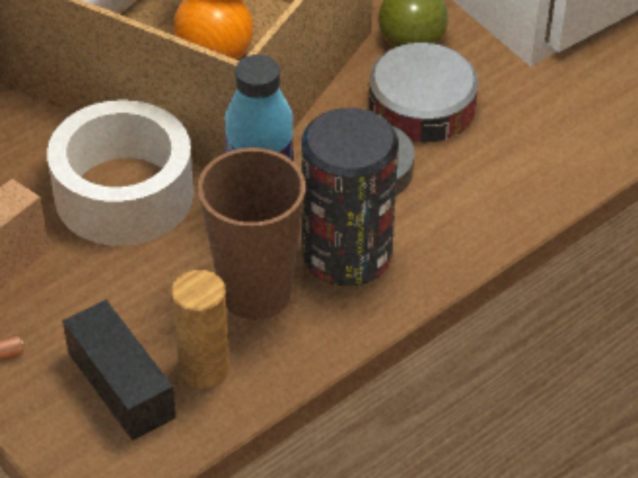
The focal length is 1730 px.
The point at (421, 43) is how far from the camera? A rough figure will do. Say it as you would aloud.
Four feet

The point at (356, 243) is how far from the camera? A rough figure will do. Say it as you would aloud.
Four feet

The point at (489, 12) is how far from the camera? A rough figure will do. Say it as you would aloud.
Five feet

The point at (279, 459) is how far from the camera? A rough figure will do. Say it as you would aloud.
Seven feet

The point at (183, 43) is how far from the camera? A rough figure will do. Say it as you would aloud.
Four feet

